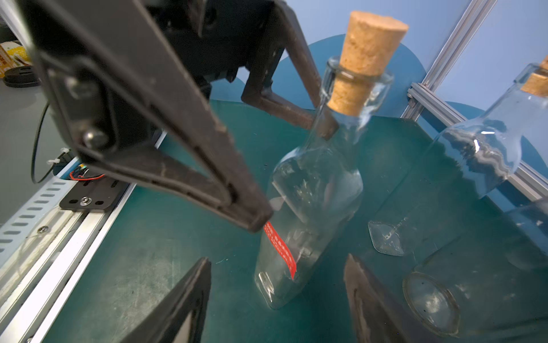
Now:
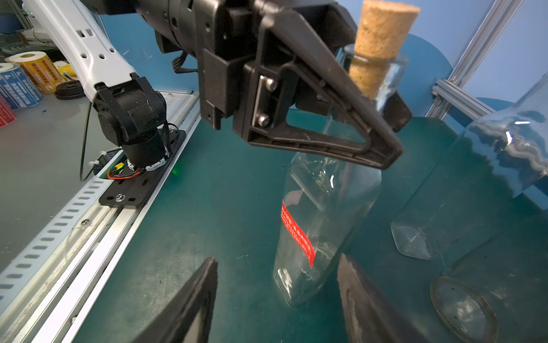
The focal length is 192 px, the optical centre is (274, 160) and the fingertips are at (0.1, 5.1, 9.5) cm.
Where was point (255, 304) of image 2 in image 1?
[235, 309]
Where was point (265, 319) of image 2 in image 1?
[245, 324]
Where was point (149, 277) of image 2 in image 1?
[119, 288]
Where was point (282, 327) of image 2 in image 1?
[263, 331]
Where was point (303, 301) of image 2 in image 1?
[284, 304]
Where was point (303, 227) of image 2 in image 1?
[284, 236]
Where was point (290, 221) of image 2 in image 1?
[271, 231]
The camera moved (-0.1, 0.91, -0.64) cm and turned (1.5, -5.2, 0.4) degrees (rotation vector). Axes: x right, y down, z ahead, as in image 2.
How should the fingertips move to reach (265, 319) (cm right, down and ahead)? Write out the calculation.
Match in image 1: (245, 324)
Lens distortion: small
With the camera's turn undone = (245, 324) rotated by (-1.5, 5.2, -0.4) degrees = (263, 331)
Parallax in y = 331 - 319 = 12 px
Pixels from centre = 331 - 160 = 171 px
Depth = (focal length · move down - pixels from centre · move ahead) / parallax = (192 · 0.91 - 171 · (-0.64)) / 12 = (174.72 - (-109.44)) / 12 = 284.16 / 12 = 23.7 cm
Right of the camera ≈ -1.2 cm
Down from the camera ≈ 18.3 cm
Offset = (right, down, depth) - fingertips = (-1.2, 18.3, 23.7) - (0.1, 5.1, 9.5) = (-1.3, 13.2, 14.2) cm
Would closing now pinch that exact spot? no
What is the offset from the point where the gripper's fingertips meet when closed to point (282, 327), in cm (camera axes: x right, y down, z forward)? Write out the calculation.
Match in image 1: (263, 331)
Lens distortion: small
With the camera's turn undone = (263, 331) rotated by (-1.5, 5.2, -0.4) degrees = (282, 340)
Parallax in y = 340 - 327 = 13 px
Pixels from centre = 340 - 160 = 180 px
Depth = (focal length · move down - pixels from centre · move ahead) / parallax = (192 · 0.91 - 180 · (-0.64)) / 13 = (174.72 - (-115.2)) / 13 = 289.92 / 13 = 22.3 cm
Right of the camera ≈ 1.0 cm
Down from the camera ≈ 18.1 cm
Offset = (right, down, depth) - fingertips = (1.0, 18.1, 22.3) - (0.1, 5.1, 9.5) = (0.9, 13.0, 12.8) cm
Would closing now pinch that exact spot? no
